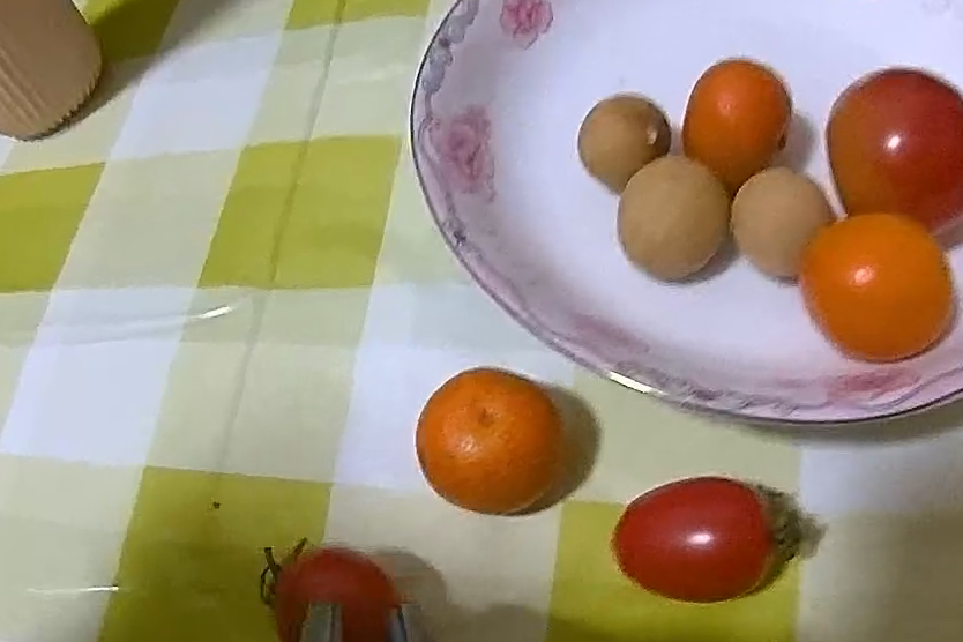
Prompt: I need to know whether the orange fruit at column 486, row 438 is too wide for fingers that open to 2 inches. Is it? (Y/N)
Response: N

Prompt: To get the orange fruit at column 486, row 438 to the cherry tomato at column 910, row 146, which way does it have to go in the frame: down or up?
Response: up

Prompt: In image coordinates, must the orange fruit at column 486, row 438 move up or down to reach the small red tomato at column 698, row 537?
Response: down

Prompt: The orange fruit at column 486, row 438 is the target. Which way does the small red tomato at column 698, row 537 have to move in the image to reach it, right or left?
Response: left

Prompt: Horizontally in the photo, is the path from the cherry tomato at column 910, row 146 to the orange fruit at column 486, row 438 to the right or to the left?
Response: left

